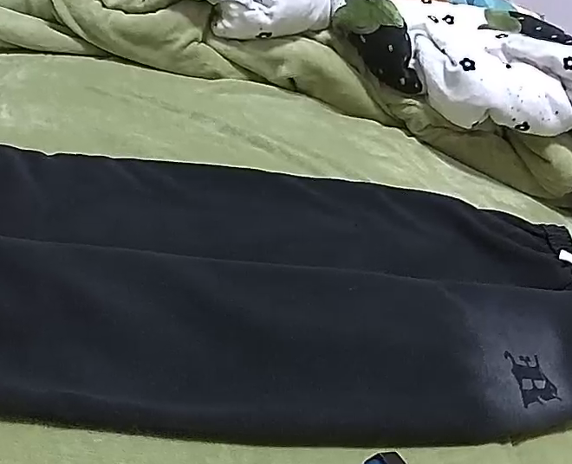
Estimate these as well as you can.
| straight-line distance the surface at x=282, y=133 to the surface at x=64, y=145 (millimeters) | 302 |
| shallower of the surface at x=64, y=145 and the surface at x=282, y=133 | surface at x=64, y=145 |
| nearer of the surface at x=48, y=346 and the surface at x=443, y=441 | surface at x=48, y=346 |
